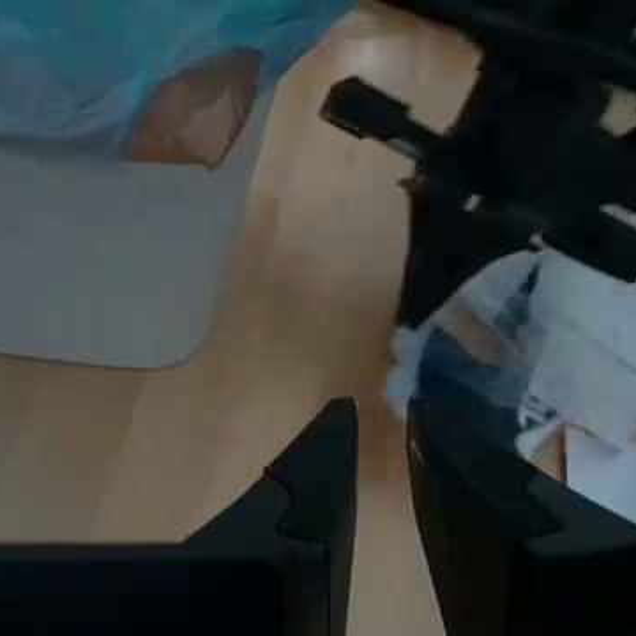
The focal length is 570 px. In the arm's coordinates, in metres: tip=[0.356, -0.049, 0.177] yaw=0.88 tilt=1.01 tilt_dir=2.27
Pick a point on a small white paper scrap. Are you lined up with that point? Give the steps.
Small white paper scrap: pixel (631, 479)
Where the gripper would land if lowered straight down: (246, 600)
Gap right in the picture ≈ 0.205 m
Gap up in the picture ≈ 0.069 m
Picture right, in the arm's axes = (cos(yaw), sin(yaw)) = (cos(0.88), sin(0.88)) = (0.637, 0.771)
Picture up, in the arm's axes = (-sin(yaw), cos(yaw)) = (-0.771, 0.637)
Move = gap right × picture right + gap up × picture up = 0.205 × (0.637, 0.771) + 0.069 × (-0.771, 0.637) = (0.077, 0.202) m
New position = tip + move = (0.356, -0.049) + (0.077, 0.202) = (0.433, 0.153) m
Distance to move = √(0.077² + 0.202²) = 0.216 m
Lined up (within 0.02 m)? 0.216 ≥ 0.02, so no
